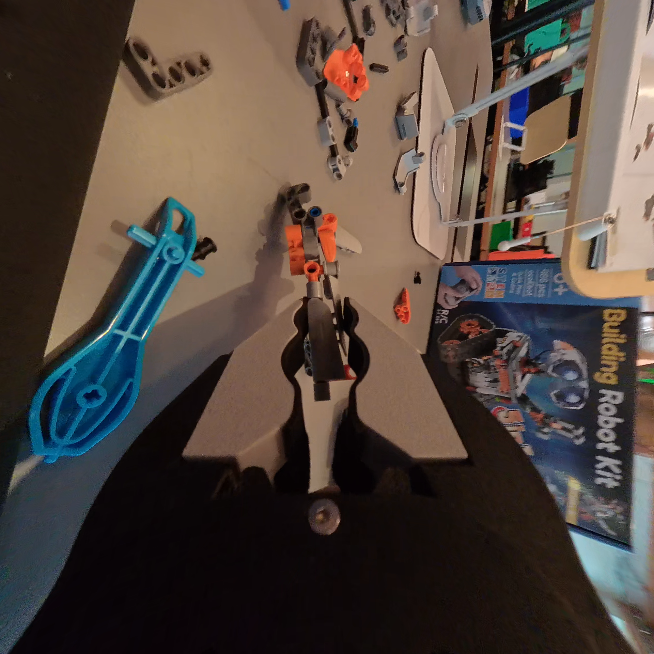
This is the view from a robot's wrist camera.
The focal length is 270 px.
depth separation pixel (88, 400) to pixel (573, 210) (inches): 7.6
more remote of pixel (542, 441) and pixel (137, 186): pixel (542, 441)
pixel (201, 301) z-depth (inches): 5.0
pixel (376, 155) distance from viewpoint (inches): 9.8
